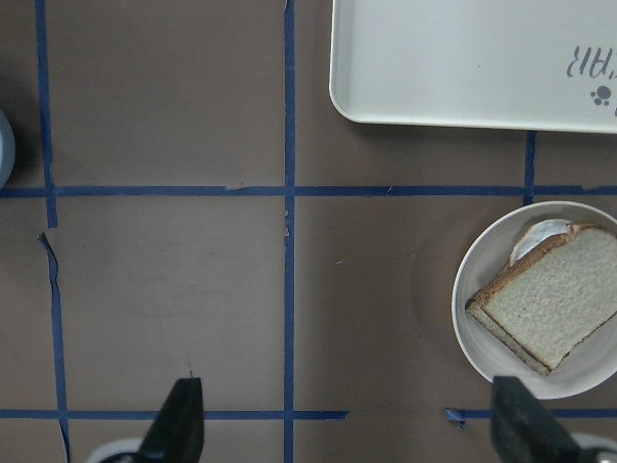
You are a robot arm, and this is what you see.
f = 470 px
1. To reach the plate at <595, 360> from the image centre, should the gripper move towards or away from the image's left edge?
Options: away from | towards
away from
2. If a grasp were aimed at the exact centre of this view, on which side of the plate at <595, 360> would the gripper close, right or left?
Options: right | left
left
